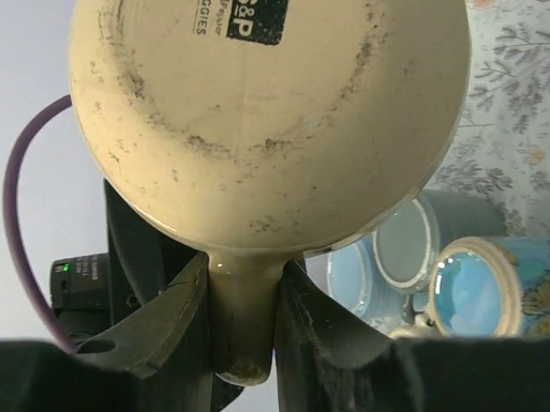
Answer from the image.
Of pixel (128, 81) and pixel (82, 231), the camera is closer to pixel (128, 81).
Straight-line distance, pixel (160, 352) to pixel (513, 136): 44.3 centimeters.
In this image, the depth of pixel (513, 136) is roughly 43.4 centimeters.
The nearer to the camera, of pixel (9, 152) and pixel (160, 352), is pixel (160, 352).
The straight-line distance between pixel (128, 81) and pixel (82, 231) is 64.0 centimeters.
The estimated depth of pixel (144, 59) from the camera is 8.3 centimeters.
Pixel (451, 44) is at a depth of 8.6 centimeters.
